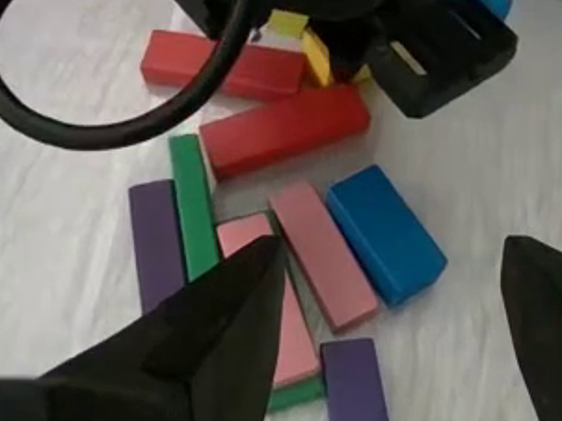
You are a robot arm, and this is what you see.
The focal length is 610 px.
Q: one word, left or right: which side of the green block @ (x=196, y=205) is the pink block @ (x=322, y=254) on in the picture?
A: Right.
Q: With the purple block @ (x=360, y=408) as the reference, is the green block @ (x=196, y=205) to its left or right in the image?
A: Left.
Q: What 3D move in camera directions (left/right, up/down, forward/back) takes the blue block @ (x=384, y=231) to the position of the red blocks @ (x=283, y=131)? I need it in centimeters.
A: Left by 5.0 centimetres / up by 5.0 centimetres / forward by 3.6 centimetres.
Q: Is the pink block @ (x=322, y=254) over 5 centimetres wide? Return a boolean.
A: False
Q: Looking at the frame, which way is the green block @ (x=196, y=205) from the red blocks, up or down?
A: Down.
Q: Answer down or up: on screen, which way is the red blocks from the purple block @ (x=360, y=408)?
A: Up.
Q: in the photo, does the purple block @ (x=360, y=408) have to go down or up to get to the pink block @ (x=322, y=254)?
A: Up.
